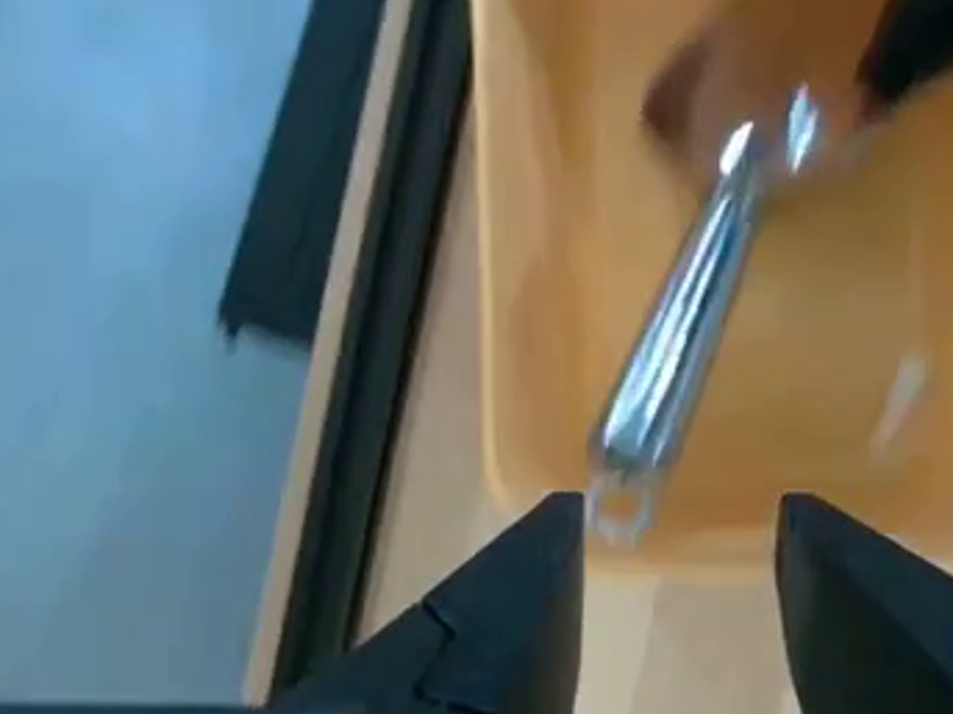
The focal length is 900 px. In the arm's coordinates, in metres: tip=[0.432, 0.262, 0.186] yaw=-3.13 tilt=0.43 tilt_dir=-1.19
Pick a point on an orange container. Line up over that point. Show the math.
Orange container: at (868, 412)
Spot straight below the gripper: (722, 460)
Error right in the image ≈ 0.046 m
Error up in the image ≈ 0.015 m
Image right, in the arm's axes = (cos(yaw), sin(yaw)) = (cos(-3.13), sin(-3.13)) = (-1.000, -0.012)
Image up, in the arm's axes = (-sin(yaw), cos(yaw)) = (0.012, -1.000)
Move = error right × image right + error up × image up = 0.046 × (-1.000, -0.012) + 0.015 × (0.012, -1.000) = (-0.046, -0.016) m
New position = tip + move = (0.432, 0.262) + (-0.046, -0.016) = (0.386, 0.246) m
Distance to move = √((-0.046)² + (-0.016)²) = 0.049 m
Lined up to begin with (within 0.02 m)? 0.049 ≥ 0.02, so no
